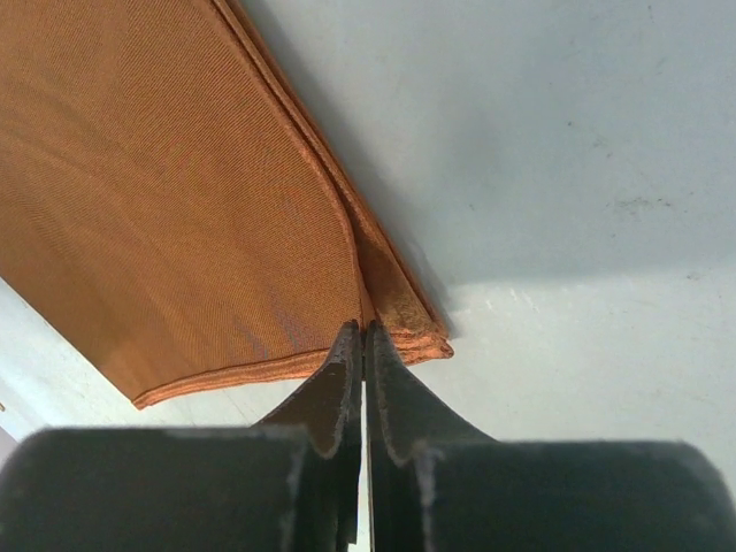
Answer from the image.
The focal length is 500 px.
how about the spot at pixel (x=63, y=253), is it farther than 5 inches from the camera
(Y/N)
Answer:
Y
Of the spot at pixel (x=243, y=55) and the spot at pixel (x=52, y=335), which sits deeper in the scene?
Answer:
The spot at pixel (x=52, y=335)
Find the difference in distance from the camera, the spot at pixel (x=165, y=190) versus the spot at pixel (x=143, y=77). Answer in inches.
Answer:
Roughly 1.2 inches
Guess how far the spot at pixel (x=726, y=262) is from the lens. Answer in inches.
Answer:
Roughly 4.1 inches
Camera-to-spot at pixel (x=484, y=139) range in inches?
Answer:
Roughly 4.5 inches
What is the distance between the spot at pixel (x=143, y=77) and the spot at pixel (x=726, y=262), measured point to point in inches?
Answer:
Roughly 6.5 inches
